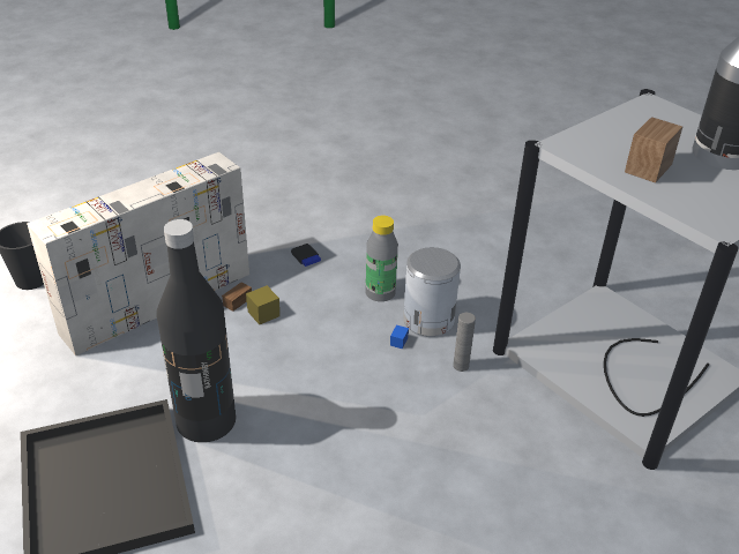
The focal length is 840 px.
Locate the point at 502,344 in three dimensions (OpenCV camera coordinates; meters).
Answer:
(0.184, 0.093, 1.167)

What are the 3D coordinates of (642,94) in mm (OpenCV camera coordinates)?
(350, -234, 1087)

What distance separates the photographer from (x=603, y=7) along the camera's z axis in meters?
2.209

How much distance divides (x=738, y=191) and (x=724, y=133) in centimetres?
6.6

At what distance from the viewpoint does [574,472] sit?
102.4 cm

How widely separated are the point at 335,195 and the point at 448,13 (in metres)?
0.896

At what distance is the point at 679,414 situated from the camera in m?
1.082

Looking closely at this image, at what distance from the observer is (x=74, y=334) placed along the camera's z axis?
113.7 centimetres

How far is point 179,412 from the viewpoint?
3.354 ft

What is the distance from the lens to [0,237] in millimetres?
1240

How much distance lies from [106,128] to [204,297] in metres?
0.862

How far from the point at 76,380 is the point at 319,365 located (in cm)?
32.6

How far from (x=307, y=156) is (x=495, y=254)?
1.434 feet

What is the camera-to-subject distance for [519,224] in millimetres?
1041

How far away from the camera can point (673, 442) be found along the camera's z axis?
41.66 inches

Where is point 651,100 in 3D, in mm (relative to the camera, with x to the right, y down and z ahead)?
(356, -222, 1072)

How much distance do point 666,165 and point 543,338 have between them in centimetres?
34.1

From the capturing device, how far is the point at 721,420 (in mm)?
1095
